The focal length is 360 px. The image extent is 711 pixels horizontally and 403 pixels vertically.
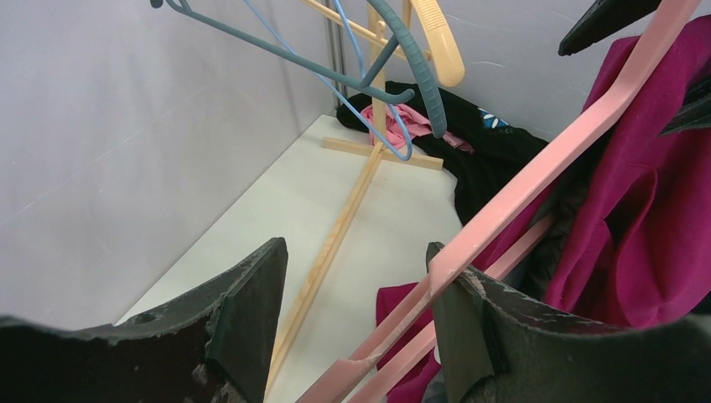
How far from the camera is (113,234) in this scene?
52.4 centimetres

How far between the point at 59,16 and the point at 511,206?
0.51m

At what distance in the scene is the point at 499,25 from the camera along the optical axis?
67.4 centimetres

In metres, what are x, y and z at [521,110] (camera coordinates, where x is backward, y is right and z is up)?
(-0.763, 0.340, 0.196)

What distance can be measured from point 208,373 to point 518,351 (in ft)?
0.20

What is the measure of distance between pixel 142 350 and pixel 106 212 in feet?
1.83

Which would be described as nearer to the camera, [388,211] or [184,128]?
[184,128]

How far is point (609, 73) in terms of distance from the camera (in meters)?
0.13

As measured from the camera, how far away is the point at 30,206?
42.2 cm

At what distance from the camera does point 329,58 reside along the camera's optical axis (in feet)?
2.88

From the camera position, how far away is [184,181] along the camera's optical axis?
0.61 meters

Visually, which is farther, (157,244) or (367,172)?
(367,172)

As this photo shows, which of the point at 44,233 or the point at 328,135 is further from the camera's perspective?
the point at 328,135

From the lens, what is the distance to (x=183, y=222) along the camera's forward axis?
24.89 inches

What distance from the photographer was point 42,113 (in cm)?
40.6

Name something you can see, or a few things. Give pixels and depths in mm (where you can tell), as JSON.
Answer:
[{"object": "pink hanger", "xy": [544, 159]}, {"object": "wooden rack", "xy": [336, 244], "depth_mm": 628}]

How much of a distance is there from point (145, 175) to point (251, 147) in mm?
226

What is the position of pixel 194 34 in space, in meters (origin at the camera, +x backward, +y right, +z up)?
(-0.543, -0.251, 0.255)
